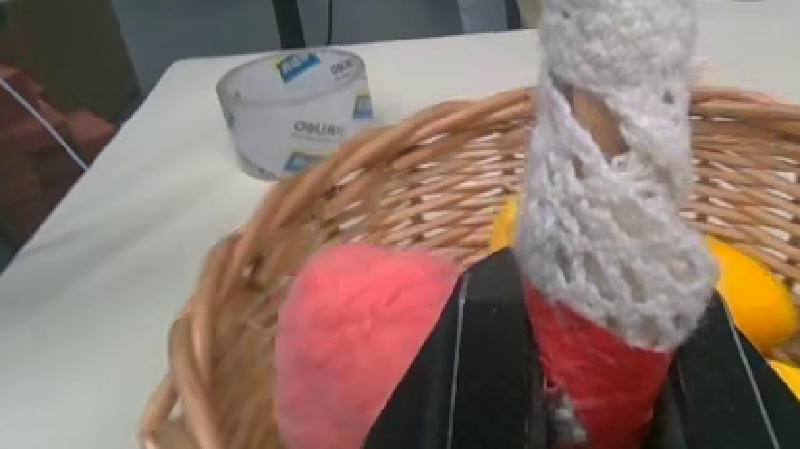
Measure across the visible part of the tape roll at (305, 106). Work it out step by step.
True size ≈ 8.0 cm
Edge pixels: (230, 131), (367, 86)
Size in pixels = √((367 − 230)² + (131 − 86)²) = 144 px
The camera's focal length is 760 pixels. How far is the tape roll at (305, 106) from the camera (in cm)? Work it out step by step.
Distance = focal length × true size ÷ size in pixels = 760 × 8.0 ÷ 144 = 42.2 cm
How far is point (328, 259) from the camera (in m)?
0.159
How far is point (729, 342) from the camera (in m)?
0.070
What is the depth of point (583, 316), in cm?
6.3
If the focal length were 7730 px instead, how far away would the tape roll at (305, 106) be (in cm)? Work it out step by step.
Distance = focal length × true size ÷ size in pixels = 7730 × 8.0 ÷ 144 = 429.4 cm
